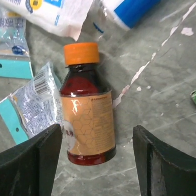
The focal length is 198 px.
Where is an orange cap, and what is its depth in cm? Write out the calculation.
Position in the image: (81, 53)
Edges: (64, 54), (98, 51)
Apparent size = √((98 − 64)² + (54 − 51)²) = 34 px
True size ≈ 2.7 cm
Depth = focal length × true size ÷ apparent size = 198 × 2.7 ÷ 34 = 15.7 cm
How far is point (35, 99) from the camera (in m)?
0.200
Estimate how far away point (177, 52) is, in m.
0.161
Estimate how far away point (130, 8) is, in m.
0.139
